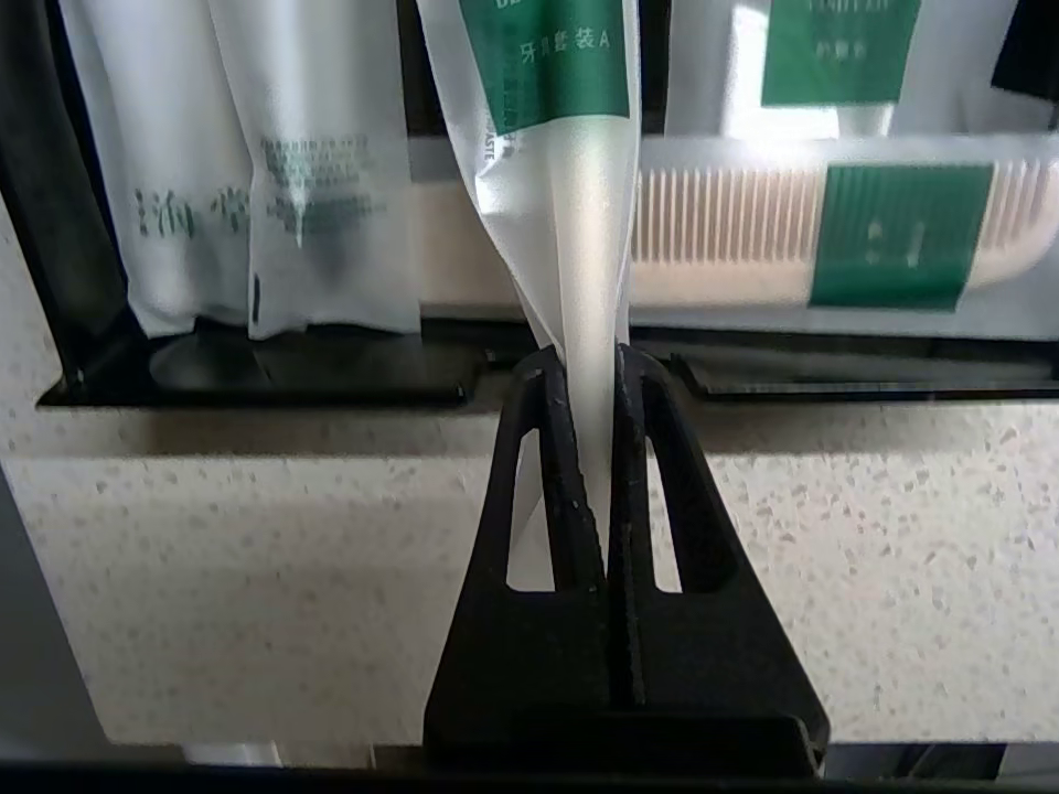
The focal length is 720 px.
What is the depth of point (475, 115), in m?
0.12
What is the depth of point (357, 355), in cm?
14.7
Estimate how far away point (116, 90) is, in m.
0.13
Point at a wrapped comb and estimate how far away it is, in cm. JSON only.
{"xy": [848, 238], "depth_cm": 13.7}
